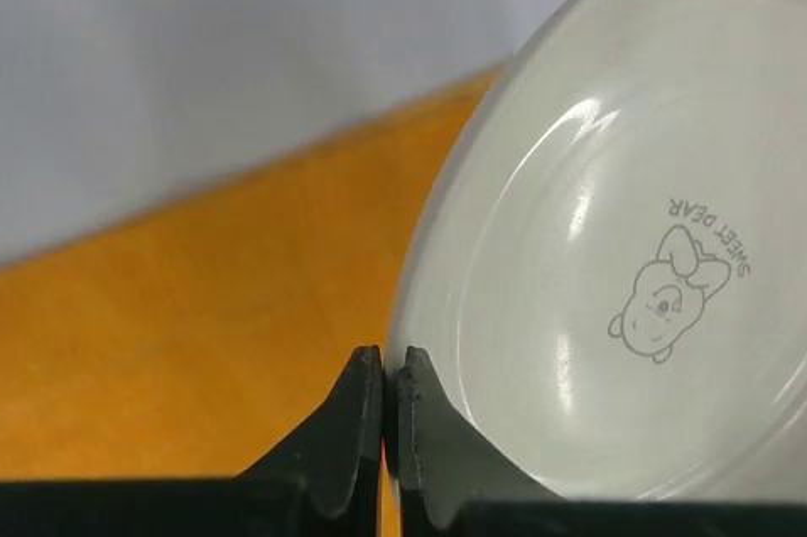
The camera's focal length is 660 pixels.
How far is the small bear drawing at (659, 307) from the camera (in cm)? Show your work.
Real size ≈ 3.5 cm
Edges: (630, 348), (702, 250)
Apparent size = sqrt((702 - 630)^2 + (348 - 250)^2) = 122 px
Distance from the camera = focal length * real size / apparent size = 660 * 3.5 / 122 = 18.9 cm
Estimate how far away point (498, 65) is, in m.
0.342
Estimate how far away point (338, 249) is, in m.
0.300
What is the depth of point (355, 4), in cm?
28.8
